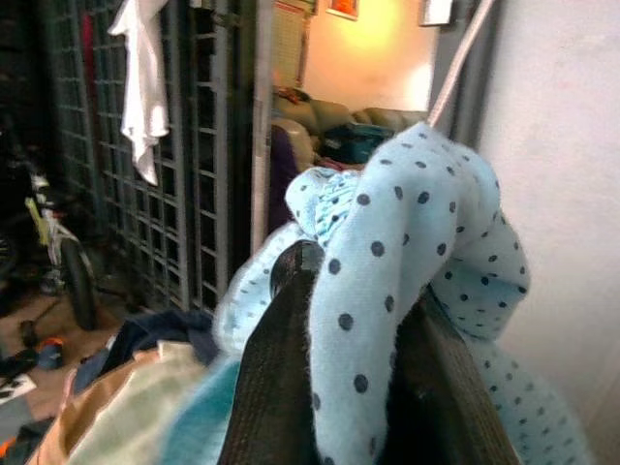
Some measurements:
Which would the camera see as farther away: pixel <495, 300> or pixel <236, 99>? pixel <236, 99>
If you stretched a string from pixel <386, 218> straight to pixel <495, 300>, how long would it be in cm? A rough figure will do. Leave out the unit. 5
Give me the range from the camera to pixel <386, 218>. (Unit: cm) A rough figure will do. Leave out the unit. 6
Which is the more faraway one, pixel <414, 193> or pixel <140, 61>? pixel <140, 61>
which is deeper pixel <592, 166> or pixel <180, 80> pixel <180, 80>
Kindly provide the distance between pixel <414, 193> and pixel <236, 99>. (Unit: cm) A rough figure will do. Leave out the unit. 113
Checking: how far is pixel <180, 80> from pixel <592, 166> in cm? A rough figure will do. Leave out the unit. 103
